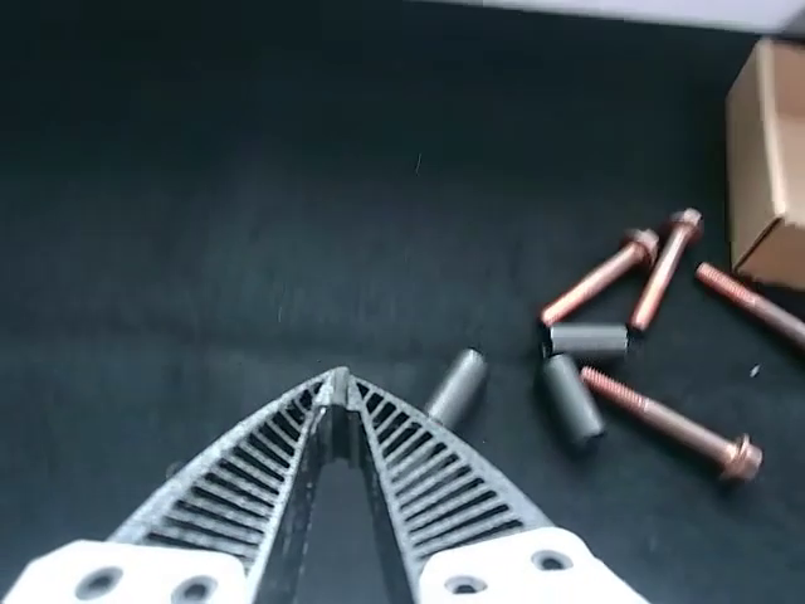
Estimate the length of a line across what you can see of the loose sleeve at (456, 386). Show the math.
Real span: about 1.4 cm
Endpoints: (444, 378), (475, 398)
Span in pixels = sqrt((475 - 444)^2 + (398 - 378)^2) = 37 px
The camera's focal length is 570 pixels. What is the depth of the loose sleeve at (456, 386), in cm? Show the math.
Depth = focal length * real span / span in pixels = 570 * 1.4 / 37 = 21.6 cm
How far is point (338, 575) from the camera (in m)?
0.20
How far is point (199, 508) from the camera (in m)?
0.09
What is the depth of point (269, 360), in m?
0.25
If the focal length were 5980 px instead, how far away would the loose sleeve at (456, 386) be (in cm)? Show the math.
Depth = focal length * real span / span in pixels = 5980 * 1.4 / 37 = 226.3 cm
